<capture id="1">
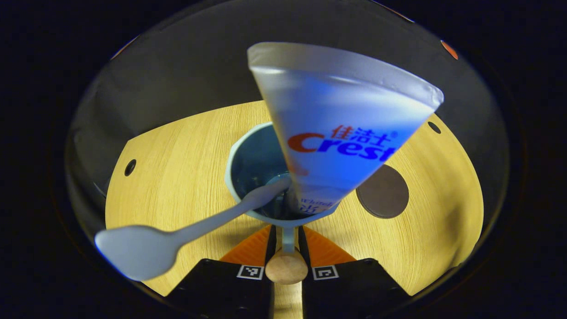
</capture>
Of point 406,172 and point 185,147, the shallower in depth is point 406,172.
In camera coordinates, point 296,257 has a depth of 7.1 cm.
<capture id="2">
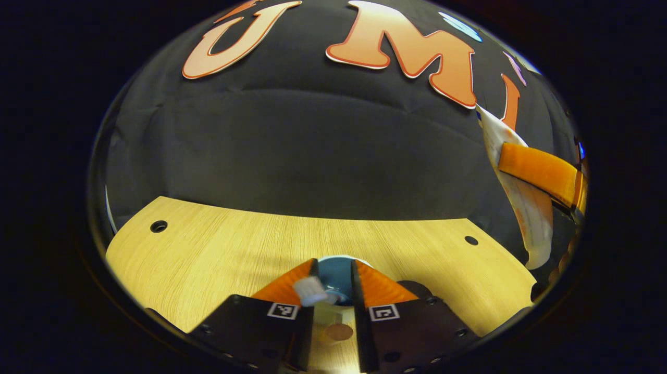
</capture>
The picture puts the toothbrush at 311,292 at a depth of 8.8 cm.
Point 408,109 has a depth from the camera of 29.8 cm.
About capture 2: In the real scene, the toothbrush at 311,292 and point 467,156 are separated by 53.9 cm, point to point.
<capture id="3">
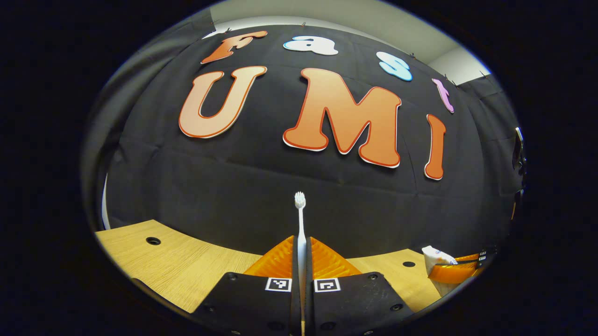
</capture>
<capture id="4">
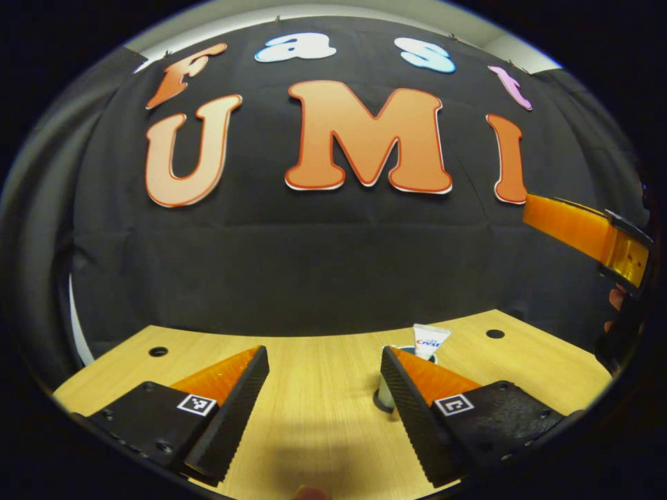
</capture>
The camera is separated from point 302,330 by 39.8 cm.
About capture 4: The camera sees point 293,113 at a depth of 31.2 cm.
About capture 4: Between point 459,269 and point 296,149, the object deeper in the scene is point 459,269.
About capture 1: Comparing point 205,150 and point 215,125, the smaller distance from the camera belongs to point 205,150.
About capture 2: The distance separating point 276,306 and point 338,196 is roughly 35.9 cm.
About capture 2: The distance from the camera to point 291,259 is 30.3 cm.
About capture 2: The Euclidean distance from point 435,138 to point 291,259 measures 45.5 cm.
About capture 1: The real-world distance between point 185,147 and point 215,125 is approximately 9.2 cm.
